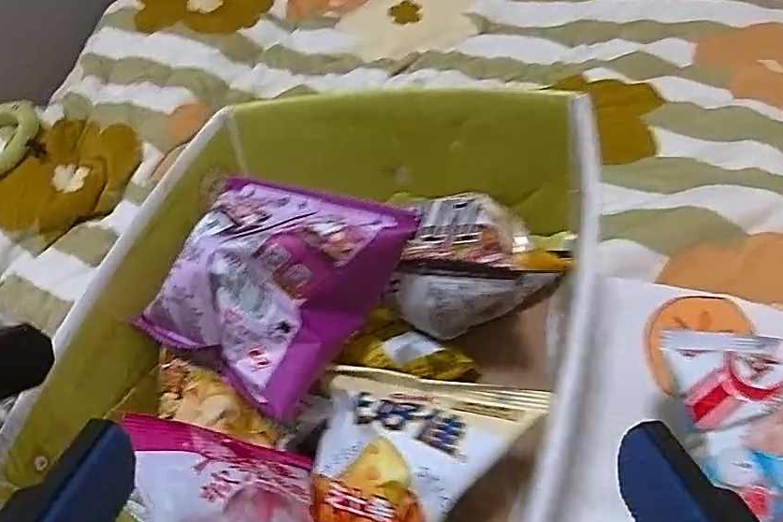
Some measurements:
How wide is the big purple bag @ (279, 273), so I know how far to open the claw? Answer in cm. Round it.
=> about 10 centimeters
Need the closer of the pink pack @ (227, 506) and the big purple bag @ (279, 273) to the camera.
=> the pink pack
